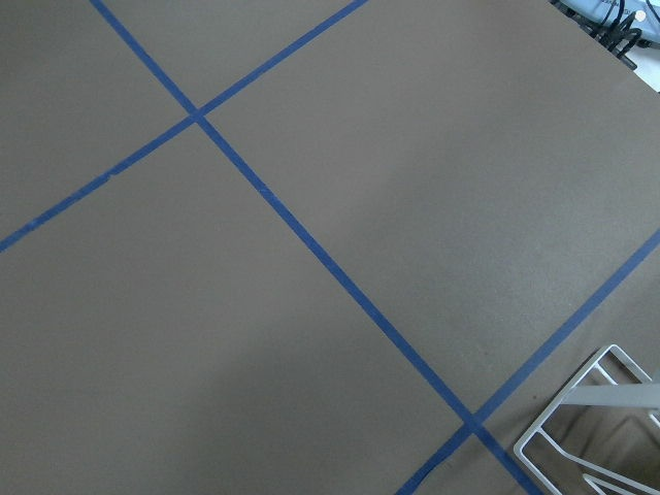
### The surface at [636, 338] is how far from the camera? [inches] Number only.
17.1

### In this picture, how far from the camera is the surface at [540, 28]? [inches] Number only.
21.2

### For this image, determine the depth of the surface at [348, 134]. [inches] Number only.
19.2

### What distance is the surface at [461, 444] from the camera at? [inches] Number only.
15.8

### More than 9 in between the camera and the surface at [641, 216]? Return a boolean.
True

